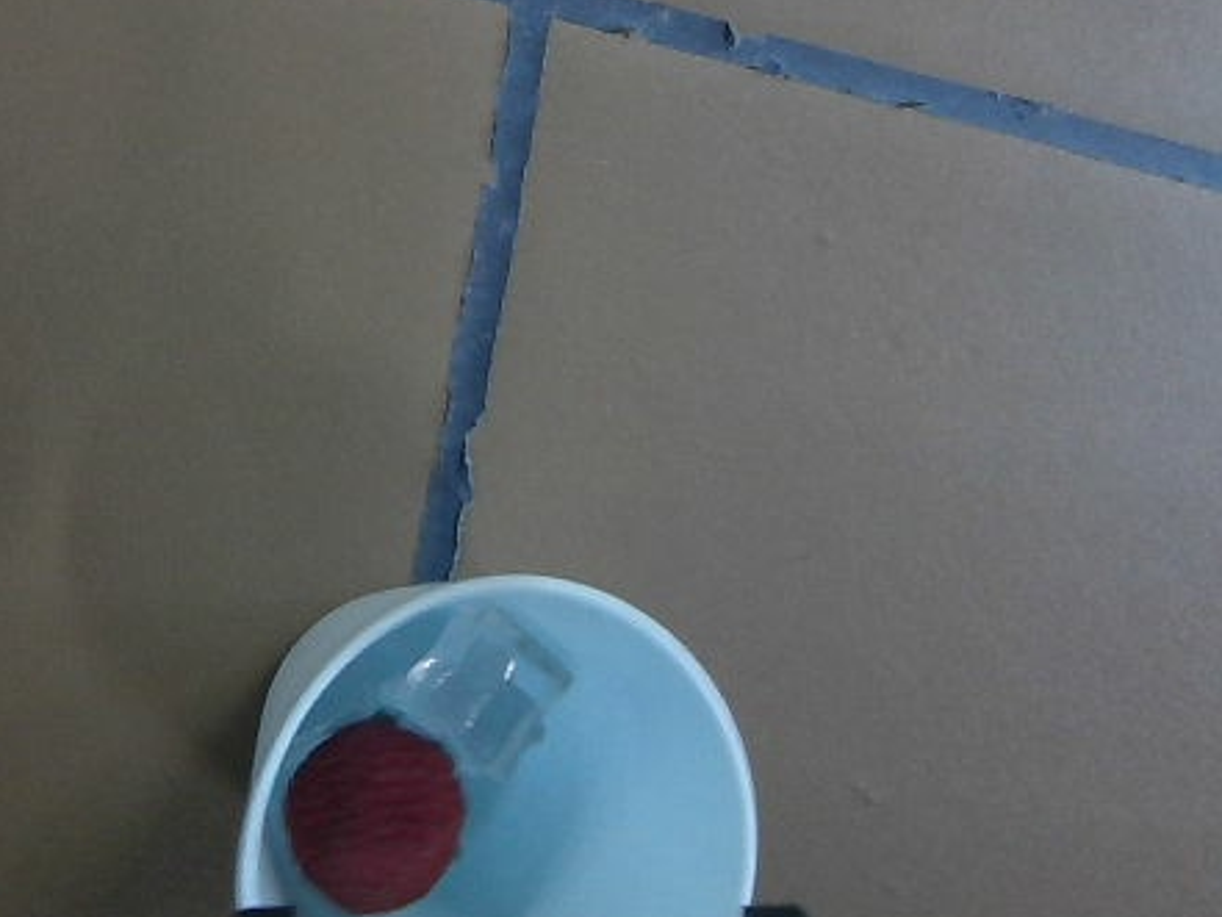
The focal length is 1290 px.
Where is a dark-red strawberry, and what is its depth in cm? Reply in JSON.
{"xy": [378, 824], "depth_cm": 22.4}
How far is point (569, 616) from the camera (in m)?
0.207
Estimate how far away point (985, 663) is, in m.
0.299
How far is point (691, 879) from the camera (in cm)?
20.4
